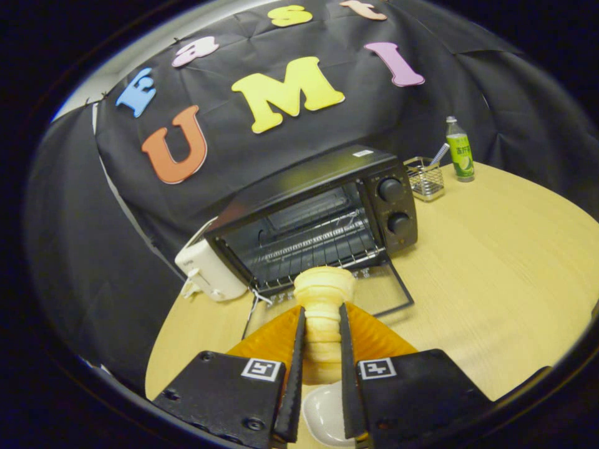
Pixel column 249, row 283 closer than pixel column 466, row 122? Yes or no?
Yes.
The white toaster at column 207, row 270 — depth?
It's roughly 38.1 centimeters from the lens.
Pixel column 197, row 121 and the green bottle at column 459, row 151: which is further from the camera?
Pixel column 197, row 121 is deeper.
